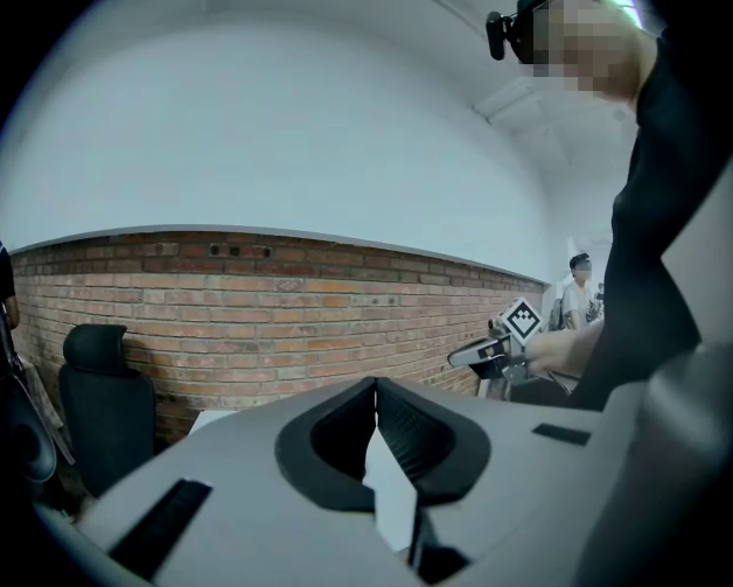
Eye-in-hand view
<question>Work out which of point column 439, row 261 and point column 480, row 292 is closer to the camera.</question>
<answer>Point column 439, row 261.</answer>
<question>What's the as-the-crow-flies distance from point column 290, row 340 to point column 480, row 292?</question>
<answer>About 121.3 cm.</answer>
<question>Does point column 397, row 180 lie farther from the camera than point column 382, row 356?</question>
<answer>Nope.</answer>
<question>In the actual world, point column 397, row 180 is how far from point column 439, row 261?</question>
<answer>About 49.6 cm.</answer>
